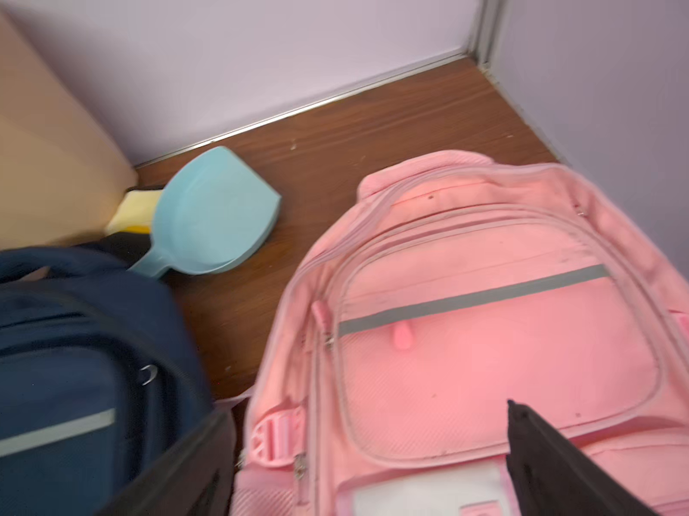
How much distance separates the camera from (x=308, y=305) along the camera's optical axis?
26.4 centimetres

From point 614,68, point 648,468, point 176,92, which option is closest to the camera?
point 648,468

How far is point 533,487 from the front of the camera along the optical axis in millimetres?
73

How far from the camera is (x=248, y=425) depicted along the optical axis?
231 mm

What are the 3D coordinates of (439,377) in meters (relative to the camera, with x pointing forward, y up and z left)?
(0.223, -0.086, -0.074)

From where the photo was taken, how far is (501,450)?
19.8cm

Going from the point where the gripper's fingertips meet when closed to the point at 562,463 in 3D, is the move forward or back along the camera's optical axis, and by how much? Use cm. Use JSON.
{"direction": "back", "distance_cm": 3.5}

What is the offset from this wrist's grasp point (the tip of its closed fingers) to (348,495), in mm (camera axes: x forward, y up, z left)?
(108, -105, -1)

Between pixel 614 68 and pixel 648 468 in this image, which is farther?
pixel 614 68

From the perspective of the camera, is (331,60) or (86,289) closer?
(86,289)

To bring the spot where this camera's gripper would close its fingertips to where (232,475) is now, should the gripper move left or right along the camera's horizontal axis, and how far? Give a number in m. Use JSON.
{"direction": "left", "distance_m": 0.036}

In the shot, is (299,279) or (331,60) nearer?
(299,279)

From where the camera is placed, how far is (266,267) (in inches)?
14.12

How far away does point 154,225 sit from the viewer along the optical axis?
362 millimetres

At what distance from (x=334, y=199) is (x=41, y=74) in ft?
1.064

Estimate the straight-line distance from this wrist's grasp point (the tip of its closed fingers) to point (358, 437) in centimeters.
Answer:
14.1

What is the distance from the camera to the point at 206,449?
0.232 ft

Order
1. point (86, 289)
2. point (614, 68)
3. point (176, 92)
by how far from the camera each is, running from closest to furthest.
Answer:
point (86, 289), point (614, 68), point (176, 92)

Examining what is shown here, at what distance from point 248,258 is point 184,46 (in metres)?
0.276

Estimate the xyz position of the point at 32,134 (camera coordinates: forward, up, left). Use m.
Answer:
(0.288, 0.114, 0.307)

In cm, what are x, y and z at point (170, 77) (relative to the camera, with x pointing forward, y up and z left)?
(40.9, 23.7, 24.4)

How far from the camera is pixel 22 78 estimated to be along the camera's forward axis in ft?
0.920

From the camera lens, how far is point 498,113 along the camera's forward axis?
0.427 m

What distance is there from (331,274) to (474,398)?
0.498 ft

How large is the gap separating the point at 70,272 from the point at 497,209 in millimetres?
396

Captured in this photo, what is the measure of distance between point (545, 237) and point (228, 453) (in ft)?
0.911

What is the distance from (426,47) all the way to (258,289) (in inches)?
17.32
